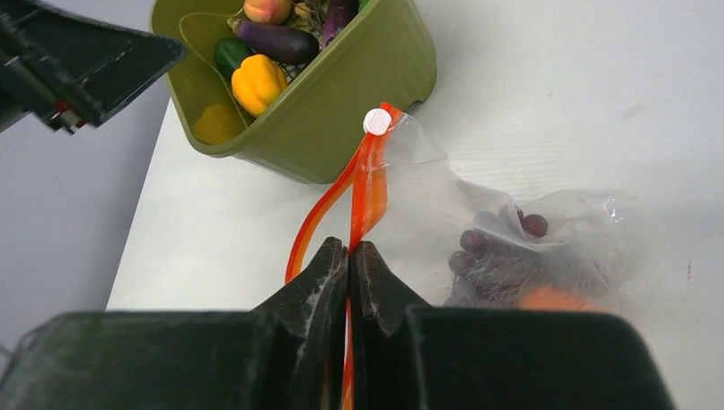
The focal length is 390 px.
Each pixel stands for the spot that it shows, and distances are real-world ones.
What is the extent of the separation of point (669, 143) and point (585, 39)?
13.5cm

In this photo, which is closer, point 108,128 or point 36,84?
point 36,84

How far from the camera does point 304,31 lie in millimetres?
526

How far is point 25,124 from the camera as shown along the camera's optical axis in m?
0.619

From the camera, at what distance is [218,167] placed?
2.066 ft

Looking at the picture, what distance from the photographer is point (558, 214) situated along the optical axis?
0.352m

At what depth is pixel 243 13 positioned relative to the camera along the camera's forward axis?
619mm

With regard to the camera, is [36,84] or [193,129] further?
[193,129]

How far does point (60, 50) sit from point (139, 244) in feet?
1.776

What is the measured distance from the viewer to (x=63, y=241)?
675 mm

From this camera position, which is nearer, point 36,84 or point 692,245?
point 36,84

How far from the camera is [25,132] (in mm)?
619

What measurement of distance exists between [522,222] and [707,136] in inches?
6.18

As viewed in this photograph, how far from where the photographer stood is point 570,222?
0.344 meters

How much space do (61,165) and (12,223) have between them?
119 millimetres

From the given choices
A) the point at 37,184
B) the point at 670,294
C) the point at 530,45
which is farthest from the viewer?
the point at 37,184

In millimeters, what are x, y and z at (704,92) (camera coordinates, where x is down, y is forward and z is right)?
(-95, 323, 287)

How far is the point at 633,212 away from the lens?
323 mm

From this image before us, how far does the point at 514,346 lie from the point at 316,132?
371 mm

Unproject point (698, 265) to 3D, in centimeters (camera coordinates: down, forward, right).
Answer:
(4.6, 29.3, 25.5)

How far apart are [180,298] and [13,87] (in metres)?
0.438

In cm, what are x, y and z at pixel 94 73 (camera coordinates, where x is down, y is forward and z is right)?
(-8.1, 23.0, -16.4)

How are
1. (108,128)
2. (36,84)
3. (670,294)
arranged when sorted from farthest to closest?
(108,128) > (670,294) > (36,84)
